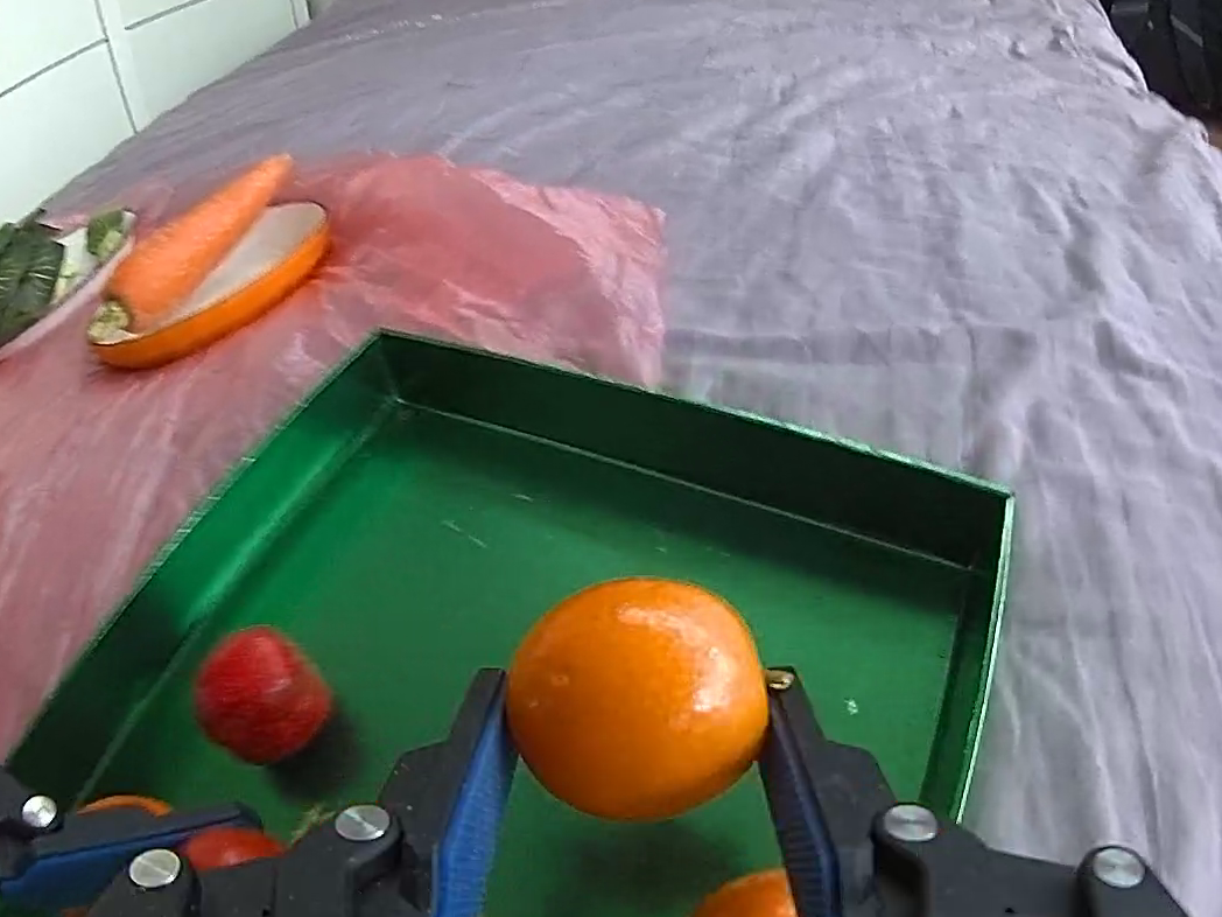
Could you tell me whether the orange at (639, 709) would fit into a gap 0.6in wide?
nope
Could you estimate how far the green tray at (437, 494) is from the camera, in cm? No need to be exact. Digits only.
23
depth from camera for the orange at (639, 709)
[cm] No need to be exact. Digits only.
10
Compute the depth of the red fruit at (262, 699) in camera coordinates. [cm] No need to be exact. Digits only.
15
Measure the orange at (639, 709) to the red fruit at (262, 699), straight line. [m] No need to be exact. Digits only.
0.11
